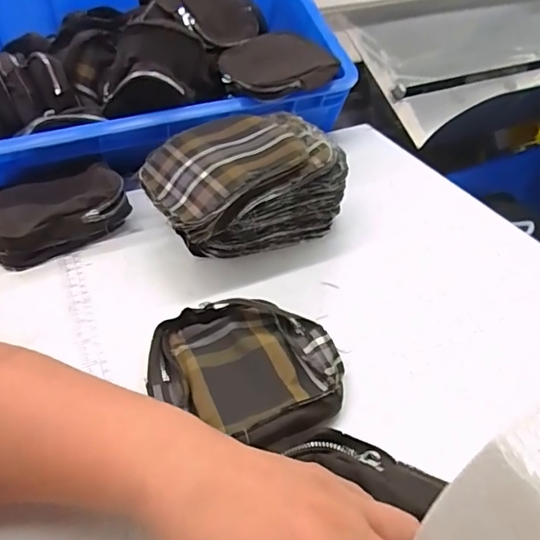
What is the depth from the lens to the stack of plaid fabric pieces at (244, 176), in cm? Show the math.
Edges: (139, 184), (346, 184)
Real size across the line of sight ≈ 20.7 cm
Apparent size = 346 - 139 = 207 px
Focal length ≈ 490 px
Depth = focal length · real size / apparent size = 490 · 20.7 / 207 = 49.0 cm
